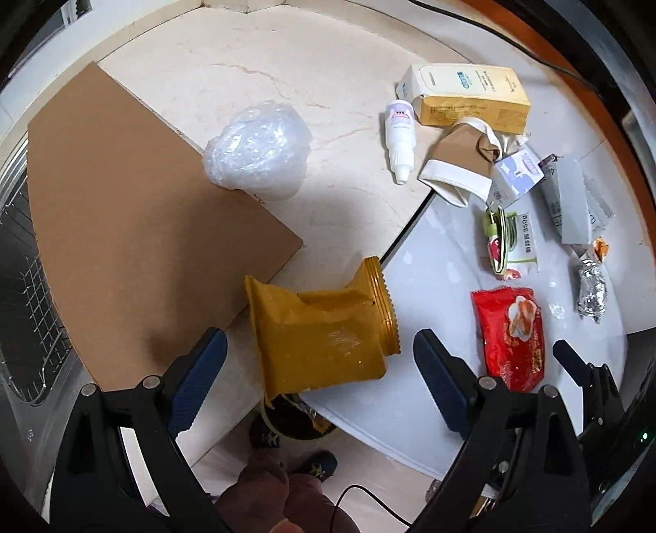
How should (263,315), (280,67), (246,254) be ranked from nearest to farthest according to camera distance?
(263,315) → (246,254) → (280,67)

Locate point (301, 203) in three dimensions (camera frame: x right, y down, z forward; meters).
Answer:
(-0.015, -0.039, 0.167)

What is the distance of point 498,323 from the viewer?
16.5cm

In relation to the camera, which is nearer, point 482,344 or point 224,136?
point 224,136

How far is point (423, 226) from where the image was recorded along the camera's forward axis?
195mm

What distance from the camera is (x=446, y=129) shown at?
0.670ft

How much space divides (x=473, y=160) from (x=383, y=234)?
0.102m

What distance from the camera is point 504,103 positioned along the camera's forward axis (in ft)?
0.491

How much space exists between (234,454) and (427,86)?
3.756 ft

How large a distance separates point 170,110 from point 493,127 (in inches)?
12.60

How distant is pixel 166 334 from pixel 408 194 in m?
0.196

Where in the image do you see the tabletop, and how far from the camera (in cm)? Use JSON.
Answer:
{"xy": [431, 262], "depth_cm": 18.9}

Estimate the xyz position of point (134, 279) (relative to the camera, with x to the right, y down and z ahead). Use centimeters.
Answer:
(-13.3, 1.4, 13.8)

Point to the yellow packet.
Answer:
(323,332)

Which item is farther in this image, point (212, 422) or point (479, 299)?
point (479, 299)

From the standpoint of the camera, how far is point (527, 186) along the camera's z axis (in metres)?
0.169

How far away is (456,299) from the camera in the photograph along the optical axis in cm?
18.4

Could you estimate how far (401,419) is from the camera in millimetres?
152

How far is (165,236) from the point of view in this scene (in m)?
0.149
